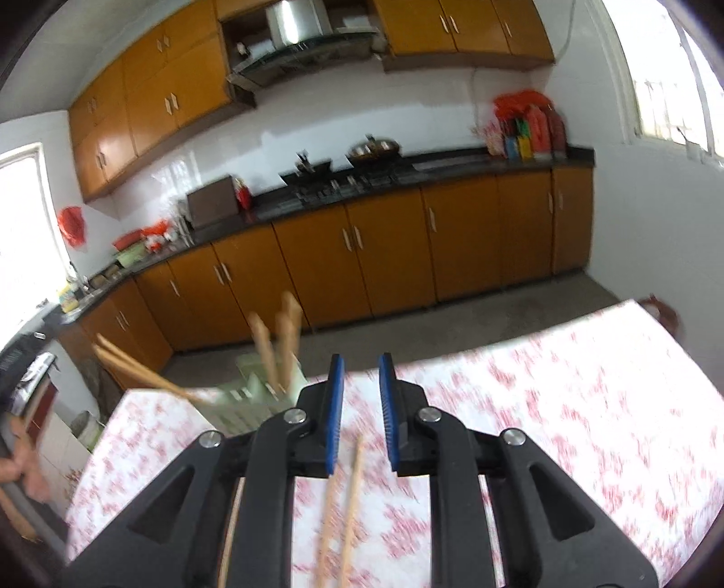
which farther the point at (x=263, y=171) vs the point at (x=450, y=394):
the point at (x=263, y=171)
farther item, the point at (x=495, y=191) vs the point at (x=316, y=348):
the point at (x=316, y=348)
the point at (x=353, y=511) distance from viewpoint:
25 cm
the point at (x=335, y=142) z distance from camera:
162 cm
